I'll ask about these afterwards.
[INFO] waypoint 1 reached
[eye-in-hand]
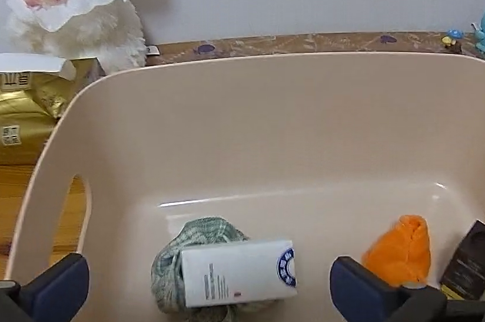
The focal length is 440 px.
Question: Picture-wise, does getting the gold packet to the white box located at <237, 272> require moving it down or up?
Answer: down

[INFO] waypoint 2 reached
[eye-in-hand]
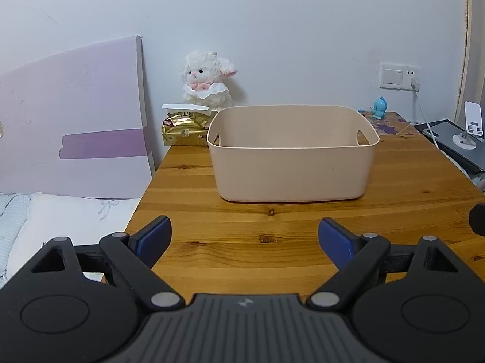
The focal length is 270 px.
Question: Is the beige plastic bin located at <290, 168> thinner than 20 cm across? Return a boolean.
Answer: False

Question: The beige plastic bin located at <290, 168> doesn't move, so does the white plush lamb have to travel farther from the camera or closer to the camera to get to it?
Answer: closer

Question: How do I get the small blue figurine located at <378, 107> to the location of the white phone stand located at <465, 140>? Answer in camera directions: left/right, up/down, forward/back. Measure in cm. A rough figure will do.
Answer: 31 right; 10 down; 8 back

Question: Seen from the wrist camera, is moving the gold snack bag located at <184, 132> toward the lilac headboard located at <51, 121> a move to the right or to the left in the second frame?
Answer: left

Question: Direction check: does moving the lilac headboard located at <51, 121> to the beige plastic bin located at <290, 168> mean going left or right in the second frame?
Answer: right

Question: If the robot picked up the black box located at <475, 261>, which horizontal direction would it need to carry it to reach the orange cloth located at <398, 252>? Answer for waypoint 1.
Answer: left

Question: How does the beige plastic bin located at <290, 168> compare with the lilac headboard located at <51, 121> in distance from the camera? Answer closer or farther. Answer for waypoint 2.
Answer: closer

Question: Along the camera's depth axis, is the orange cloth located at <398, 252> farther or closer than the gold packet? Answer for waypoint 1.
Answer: closer

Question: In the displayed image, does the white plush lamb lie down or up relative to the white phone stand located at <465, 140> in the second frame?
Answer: up

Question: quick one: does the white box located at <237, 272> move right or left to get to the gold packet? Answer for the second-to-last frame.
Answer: left

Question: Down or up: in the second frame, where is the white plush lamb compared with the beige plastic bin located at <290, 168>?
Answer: up

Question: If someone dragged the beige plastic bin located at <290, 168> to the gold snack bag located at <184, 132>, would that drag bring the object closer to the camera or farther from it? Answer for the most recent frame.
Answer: farther

